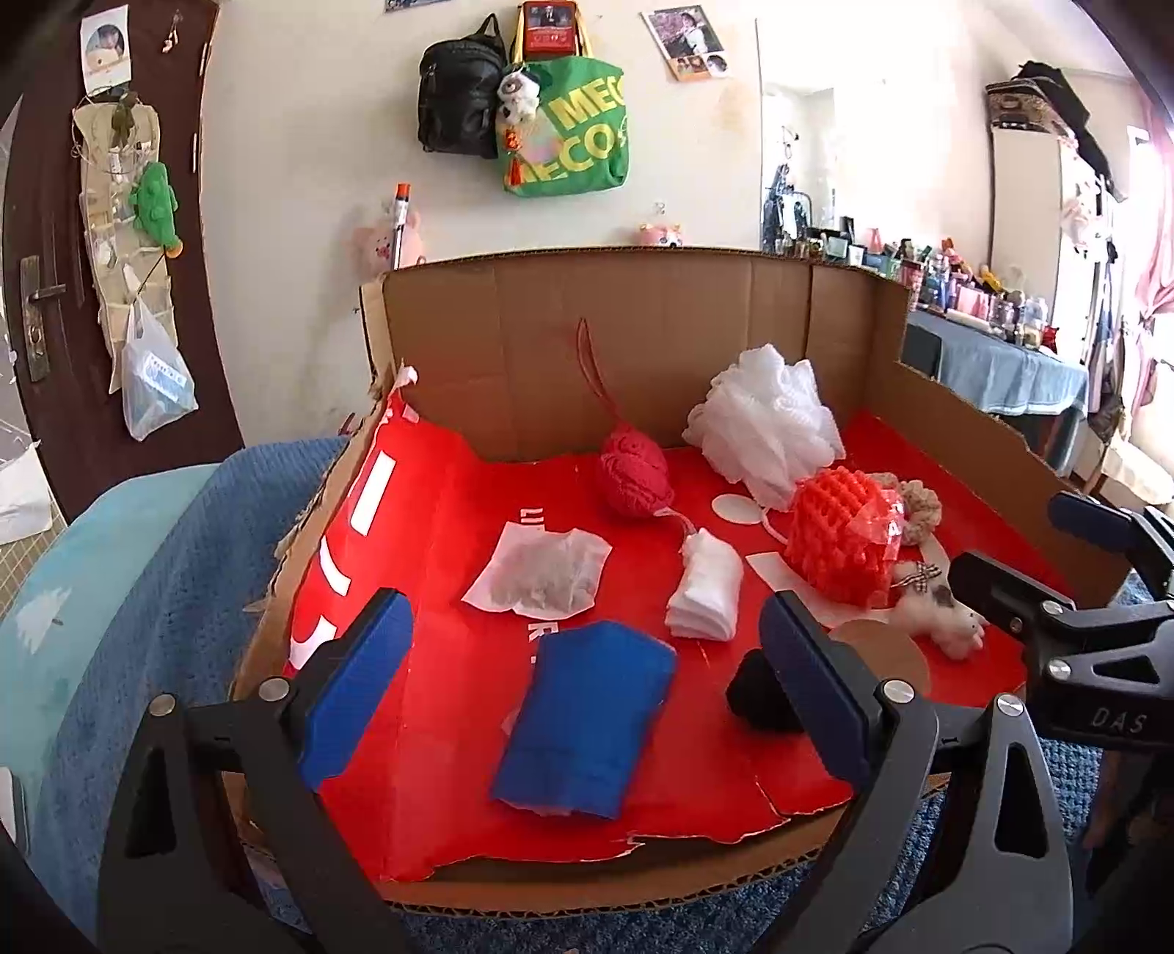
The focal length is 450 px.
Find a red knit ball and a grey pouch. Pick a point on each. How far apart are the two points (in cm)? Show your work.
Red knit ball: at (634, 478), depth ≈ 23.1 cm
Grey pouch: at (539, 577), depth ≈ 19.7 cm
Difference in the image plane ≈ 6.3 cm
Depth difference = 23.1 − 19.7 = 3.4 cm
Distance = √(difference in the image plane² + depth difference²) = √(6.3² + 3.4²) = 7.2 cm
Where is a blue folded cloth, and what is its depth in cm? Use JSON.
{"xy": [587, 726], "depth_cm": 12.7}
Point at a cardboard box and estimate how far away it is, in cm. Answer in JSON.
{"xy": [630, 344], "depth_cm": 27.5}
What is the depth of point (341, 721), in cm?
6.8
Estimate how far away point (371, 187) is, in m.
0.959
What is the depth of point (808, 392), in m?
0.252
